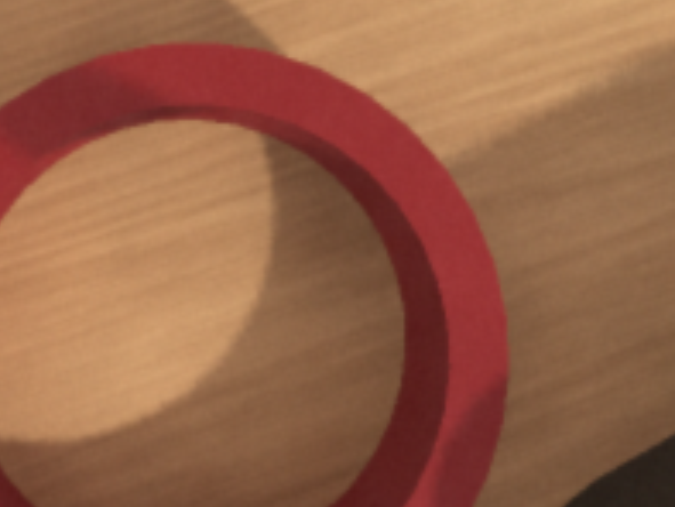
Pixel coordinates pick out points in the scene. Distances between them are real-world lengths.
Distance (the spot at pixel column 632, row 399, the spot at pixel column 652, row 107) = 2.1 inches
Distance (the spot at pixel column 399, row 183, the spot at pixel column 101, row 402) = 2.5 inches
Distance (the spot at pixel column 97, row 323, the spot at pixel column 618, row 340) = 3.7 inches
